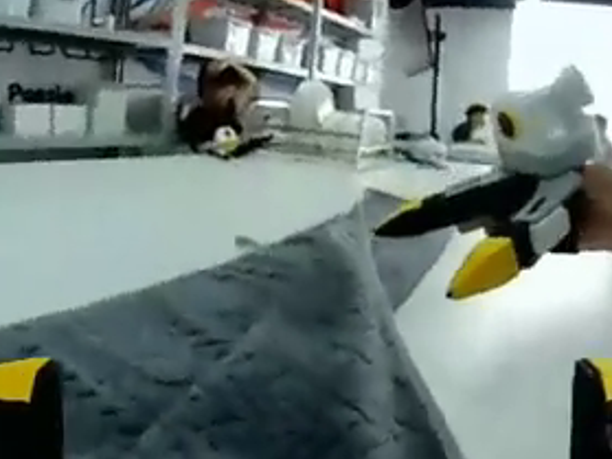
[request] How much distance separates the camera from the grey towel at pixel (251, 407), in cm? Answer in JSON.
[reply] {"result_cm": 22.7}
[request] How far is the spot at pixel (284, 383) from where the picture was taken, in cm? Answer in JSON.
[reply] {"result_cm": 25.1}
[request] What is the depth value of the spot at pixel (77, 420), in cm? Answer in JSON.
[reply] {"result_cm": 19.2}
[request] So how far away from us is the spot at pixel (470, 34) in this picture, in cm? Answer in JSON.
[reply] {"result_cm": 588.6}
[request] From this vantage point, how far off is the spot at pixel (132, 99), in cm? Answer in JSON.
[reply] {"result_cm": 271.9}
